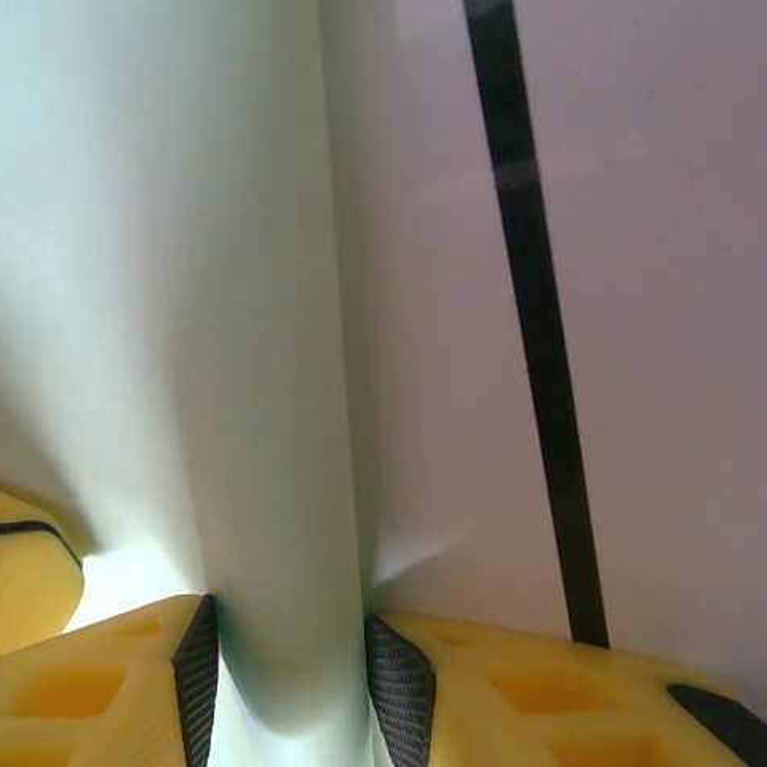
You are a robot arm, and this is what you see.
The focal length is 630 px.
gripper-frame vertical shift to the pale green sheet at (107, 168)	2.5 inches up
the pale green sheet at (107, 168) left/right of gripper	Left
